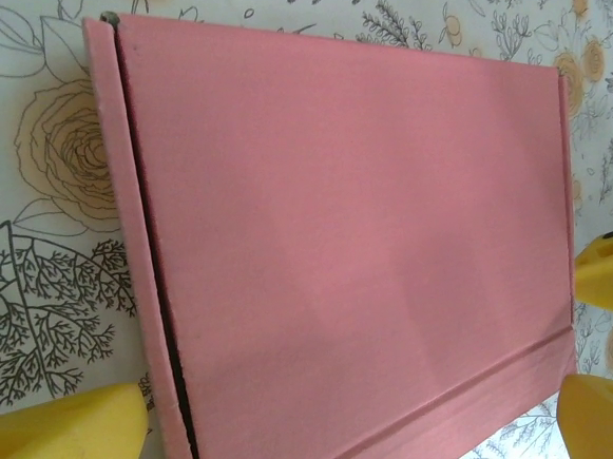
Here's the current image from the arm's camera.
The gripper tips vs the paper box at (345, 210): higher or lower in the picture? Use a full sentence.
The gripper tips are lower in the picture.
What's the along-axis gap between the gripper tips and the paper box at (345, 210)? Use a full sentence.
For the fingertips to be even with the paper box, the arm must advance 2.0 inches.
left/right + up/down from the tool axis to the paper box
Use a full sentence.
The gripper is lined up with the paper box once it moves 0.0 inches to the left and 1.1 inches up.
